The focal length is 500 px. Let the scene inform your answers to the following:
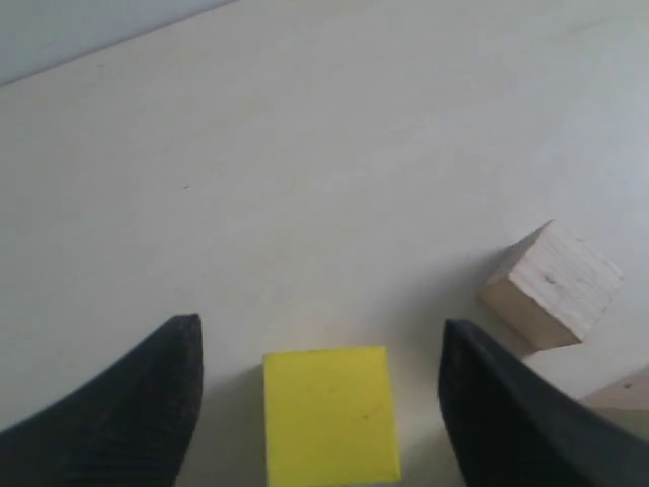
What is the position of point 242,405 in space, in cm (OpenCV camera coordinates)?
(-4.5, 10.5, 28.6)

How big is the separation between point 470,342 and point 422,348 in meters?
0.21

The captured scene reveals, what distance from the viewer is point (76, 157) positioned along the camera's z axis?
12.89 inches

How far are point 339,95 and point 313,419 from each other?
8.67 inches

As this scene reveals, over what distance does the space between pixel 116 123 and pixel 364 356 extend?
0.745 ft

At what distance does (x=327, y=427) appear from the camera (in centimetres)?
23.0

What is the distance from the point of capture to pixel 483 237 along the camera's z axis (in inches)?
12.94

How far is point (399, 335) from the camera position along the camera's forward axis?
305 mm

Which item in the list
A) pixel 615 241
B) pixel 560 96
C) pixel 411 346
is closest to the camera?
pixel 411 346

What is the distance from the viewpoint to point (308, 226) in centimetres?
32.3

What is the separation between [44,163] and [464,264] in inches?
10.96

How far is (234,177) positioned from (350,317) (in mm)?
118

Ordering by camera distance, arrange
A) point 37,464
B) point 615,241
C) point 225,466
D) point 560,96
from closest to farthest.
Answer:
point 37,464 → point 225,466 → point 615,241 → point 560,96

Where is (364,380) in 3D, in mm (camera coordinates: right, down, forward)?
(20, 76, 237)

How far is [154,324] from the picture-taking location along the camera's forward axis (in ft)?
0.97

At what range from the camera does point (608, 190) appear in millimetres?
346

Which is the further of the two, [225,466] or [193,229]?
[193,229]

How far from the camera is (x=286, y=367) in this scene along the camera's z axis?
9.32 inches

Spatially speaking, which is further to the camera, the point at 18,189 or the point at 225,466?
the point at 18,189

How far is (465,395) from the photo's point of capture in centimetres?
10.3

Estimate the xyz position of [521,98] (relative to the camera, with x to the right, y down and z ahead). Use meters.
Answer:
(0.145, -0.089, 0.366)

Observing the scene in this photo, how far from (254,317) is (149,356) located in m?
0.21

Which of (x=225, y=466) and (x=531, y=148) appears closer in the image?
(x=225, y=466)
